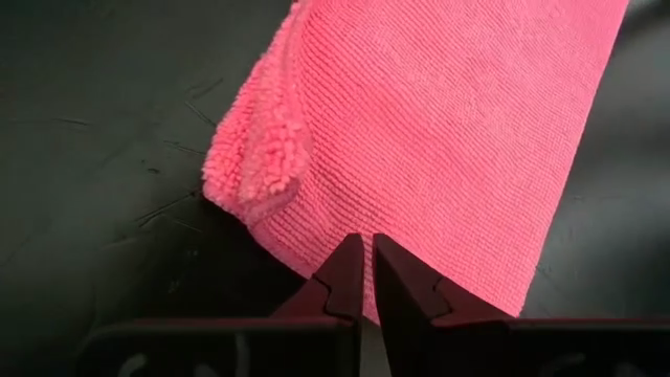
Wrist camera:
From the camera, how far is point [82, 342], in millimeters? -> 93 mm
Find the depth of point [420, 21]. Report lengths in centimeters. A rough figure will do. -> 13 cm
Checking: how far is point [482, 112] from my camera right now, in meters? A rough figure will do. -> 0.14 m
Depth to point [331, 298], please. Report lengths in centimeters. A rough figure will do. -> 6 cm
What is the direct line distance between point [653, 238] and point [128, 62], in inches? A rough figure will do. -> 12 in
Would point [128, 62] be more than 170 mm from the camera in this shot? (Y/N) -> N
